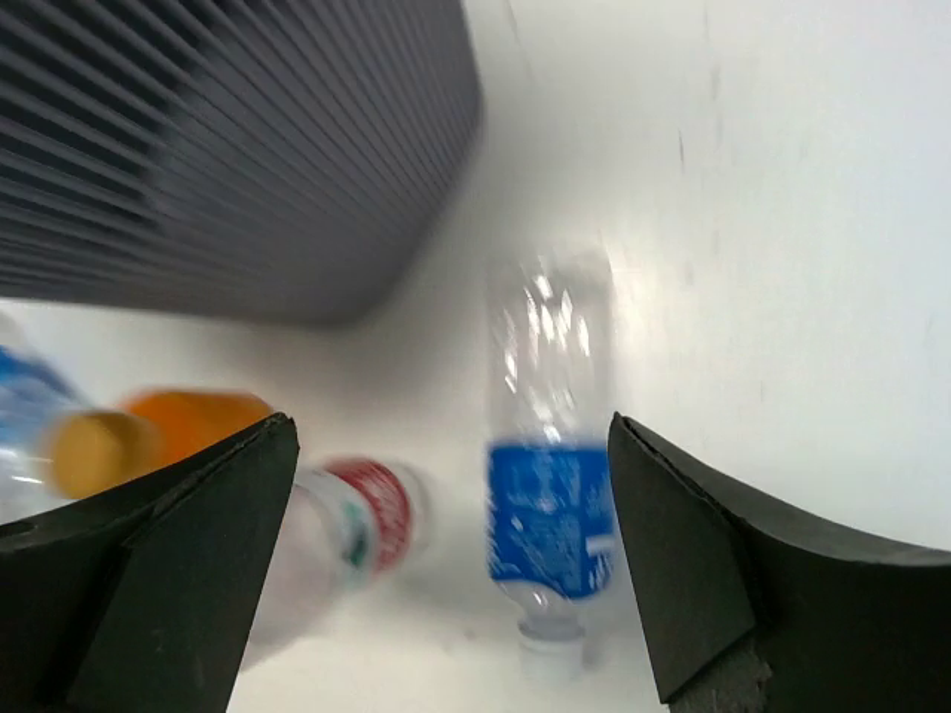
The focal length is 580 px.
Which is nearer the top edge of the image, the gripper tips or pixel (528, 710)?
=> The gripper tips.
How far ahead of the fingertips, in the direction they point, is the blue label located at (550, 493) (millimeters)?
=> Around 41 millimeters.
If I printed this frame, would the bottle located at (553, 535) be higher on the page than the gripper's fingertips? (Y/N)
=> N.
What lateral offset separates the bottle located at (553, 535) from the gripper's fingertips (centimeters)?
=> Right: 4.1 centimeters.
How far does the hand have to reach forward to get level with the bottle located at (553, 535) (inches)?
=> Around 1.0 inches.
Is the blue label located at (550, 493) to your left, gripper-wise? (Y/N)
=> N.
